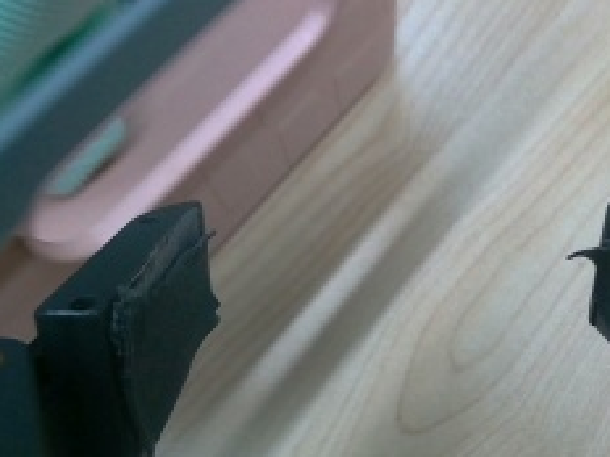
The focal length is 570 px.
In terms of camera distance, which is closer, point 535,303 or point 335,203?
point 535,303

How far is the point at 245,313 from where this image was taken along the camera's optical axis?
0.552 feet

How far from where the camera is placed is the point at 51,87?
0.096 m

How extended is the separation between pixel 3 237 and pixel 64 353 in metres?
0.040

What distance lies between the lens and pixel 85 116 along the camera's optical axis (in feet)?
0.333

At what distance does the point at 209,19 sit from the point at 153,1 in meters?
0.012

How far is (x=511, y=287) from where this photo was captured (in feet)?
0.514

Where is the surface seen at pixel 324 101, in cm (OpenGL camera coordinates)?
(0.6, 3.7, -17.0)

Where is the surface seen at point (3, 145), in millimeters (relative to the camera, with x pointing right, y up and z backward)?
(-46, 13, -94)

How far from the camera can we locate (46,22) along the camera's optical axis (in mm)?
145

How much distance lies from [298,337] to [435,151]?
72 millimetres

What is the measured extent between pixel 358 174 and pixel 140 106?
80 millimetres

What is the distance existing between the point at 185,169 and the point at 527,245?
98 mm

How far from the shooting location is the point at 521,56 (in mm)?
187

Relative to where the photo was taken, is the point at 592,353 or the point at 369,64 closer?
the point at 592,353

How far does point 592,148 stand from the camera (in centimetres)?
16.9

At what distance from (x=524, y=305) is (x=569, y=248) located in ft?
0.073

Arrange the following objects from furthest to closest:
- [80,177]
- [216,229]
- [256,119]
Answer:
[80,177] → [216,229] → [256,119]

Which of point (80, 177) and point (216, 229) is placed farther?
point (80, 177)

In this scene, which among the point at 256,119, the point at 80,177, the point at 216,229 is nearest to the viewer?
the point at 256,119

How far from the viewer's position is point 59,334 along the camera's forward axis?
0.238ft

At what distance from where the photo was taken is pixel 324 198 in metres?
0.179

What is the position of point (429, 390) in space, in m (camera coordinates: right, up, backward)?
(0.034, -0.044, -0.150)
